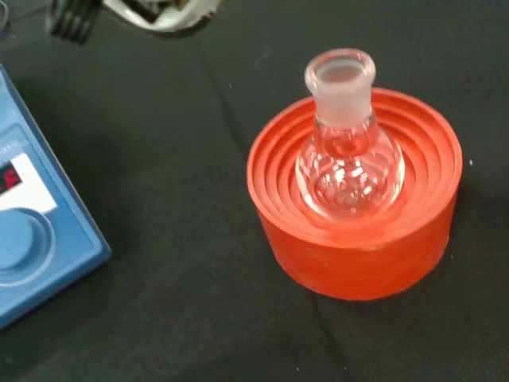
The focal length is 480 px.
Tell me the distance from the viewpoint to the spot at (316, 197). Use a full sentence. The range from the camera to the spot at (316, 197) is 8.6 inches.
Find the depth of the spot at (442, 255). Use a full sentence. In camera coordinates, the spot at (442, 255) has a depth of 9.2 inches.
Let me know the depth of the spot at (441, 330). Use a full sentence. The scene depth at the spot at (441, 330) is 8.3 inches.
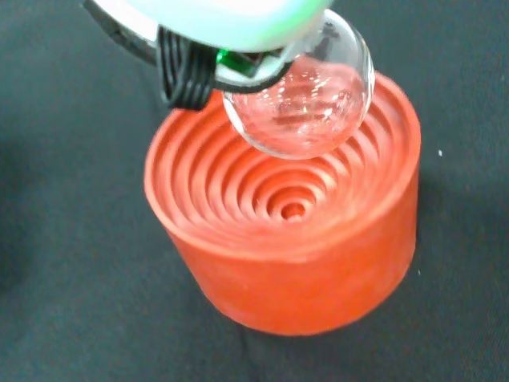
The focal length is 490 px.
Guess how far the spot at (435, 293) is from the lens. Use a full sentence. The spot at (435, 293) lies at roughly 6.8 inches from the camera.
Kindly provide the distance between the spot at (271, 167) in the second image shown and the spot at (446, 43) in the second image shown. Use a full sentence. A string stretched from the spot at (271, 167) in the second image shown to the spot at (446, 43) in the second image shown would measure 5.3 inches.
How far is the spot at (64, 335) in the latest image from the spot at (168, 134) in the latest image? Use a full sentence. distance from the spot at (64, 335) in the latest image to the spot at (168, 134) in the latest image is roughly 3.6 inches
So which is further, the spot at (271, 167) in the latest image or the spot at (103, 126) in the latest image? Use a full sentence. In terms of distance to the camera, between the spot at (271, 167) in the latest image and the spot at (103, 126) in the latest image the larger belongs to the spot at (103, 126) in the latest image.
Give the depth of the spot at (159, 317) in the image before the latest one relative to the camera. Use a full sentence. The scene depth at the spot at (159, 317) in the image before the latest one is 9.7 inches.
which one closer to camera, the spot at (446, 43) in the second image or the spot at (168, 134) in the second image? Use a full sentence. Looking at the spot at (446, 43) in the second image and the spot at (168, 134) in the second image, the camera sits closer to the spot at (168, 134) in the second image.
